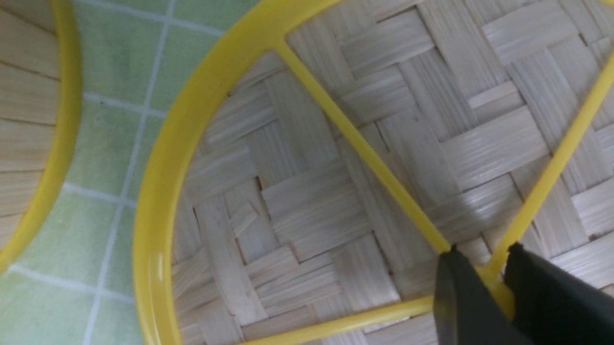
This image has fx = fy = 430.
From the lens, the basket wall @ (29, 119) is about 17.5 centimetres away.
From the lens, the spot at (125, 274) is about 19.1 centimetres away.
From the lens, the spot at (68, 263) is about 19.4 centimetres away.
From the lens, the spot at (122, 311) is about 19.2 centimetres away.
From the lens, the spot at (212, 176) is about 17.6 centimetres away.
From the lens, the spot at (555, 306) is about 9.6 centimetres away.
